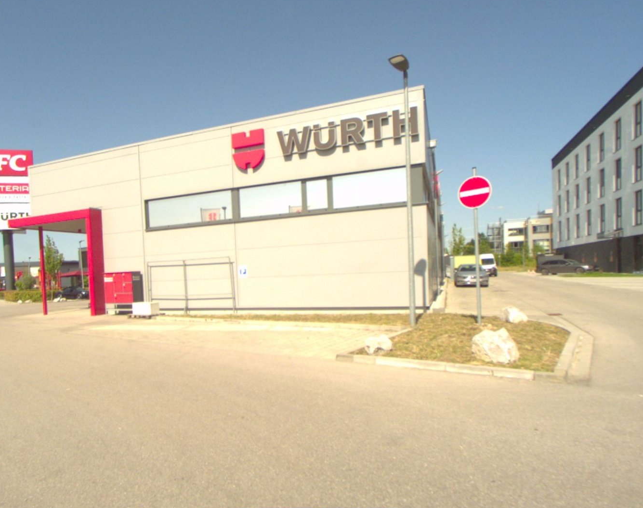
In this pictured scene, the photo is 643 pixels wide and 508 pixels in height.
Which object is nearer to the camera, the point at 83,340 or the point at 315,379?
the point at 315,379

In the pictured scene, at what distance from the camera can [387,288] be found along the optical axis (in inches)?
549

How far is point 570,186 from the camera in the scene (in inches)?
2194

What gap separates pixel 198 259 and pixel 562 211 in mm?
55154

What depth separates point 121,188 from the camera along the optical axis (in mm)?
16537

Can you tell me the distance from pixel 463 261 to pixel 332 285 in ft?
75.0

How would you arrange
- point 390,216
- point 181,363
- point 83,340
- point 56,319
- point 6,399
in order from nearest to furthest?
point 6,399
point 181,363
point 83,340
point 390,216
point 56,319

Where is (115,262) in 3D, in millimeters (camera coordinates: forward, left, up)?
(16669, 8441, -300)

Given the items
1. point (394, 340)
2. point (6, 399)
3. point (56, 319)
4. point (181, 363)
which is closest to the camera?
point (6, 399)

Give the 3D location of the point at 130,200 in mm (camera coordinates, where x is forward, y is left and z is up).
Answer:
(16461, 7598, 2134)

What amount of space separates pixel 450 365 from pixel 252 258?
9.70 meters

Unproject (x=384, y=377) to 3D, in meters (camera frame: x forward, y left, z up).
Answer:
(6.30, -0.82, -1.74)

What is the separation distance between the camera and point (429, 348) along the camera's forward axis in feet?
25.3

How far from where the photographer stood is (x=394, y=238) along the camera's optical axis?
13950mm

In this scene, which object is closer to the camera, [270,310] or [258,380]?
[258,380]

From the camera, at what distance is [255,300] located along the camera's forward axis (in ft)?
49.2

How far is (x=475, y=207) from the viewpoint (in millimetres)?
8959

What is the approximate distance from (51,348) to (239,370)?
5850 mm

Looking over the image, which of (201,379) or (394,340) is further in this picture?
(394,340)

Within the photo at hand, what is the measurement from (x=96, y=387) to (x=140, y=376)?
2.51 feet

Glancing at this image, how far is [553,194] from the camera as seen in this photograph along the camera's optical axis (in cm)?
6435

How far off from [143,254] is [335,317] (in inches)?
322

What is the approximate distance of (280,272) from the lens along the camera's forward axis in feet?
48.6
